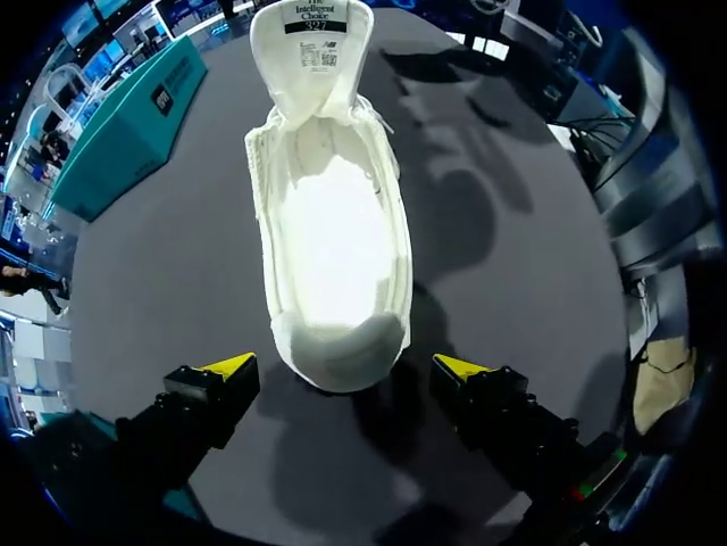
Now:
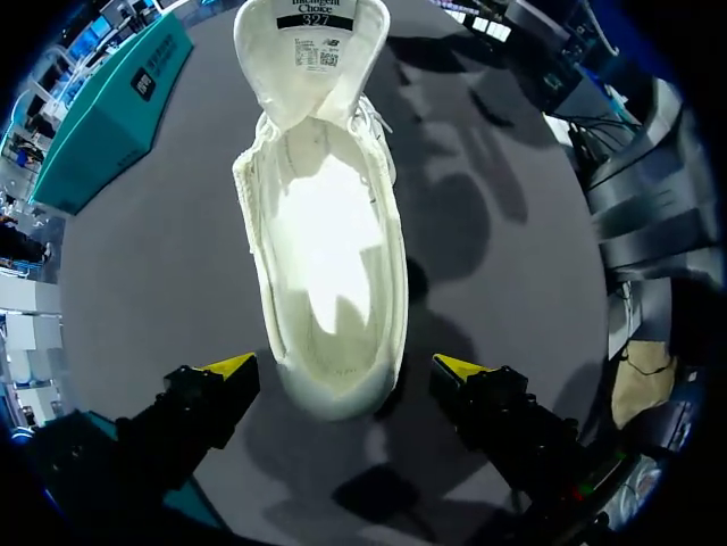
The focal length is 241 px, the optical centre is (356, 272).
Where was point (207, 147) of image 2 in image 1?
[221, 158]
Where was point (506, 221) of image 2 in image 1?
[510, 212]
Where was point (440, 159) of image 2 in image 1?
[441, 158]
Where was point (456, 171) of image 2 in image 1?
[457, 168]
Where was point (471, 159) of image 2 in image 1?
[472, 157]
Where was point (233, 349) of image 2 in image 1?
[234, 350]
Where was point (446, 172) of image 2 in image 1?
[448, 169]
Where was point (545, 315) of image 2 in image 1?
[561, 307]
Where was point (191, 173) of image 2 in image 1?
[206, 181]
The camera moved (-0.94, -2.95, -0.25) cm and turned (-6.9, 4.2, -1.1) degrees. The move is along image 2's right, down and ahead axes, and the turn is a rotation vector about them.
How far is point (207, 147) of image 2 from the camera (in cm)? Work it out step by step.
Same point in image 1: (221, 158)
Lens distortion: too large to triangulate
Estimated depth ≈ 22.1 cm
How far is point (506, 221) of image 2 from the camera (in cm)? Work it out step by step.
Same point in image 1: (510, 212)
Lens distortion: too large to triangulate
Estimated depth ≈ 20.9 cm
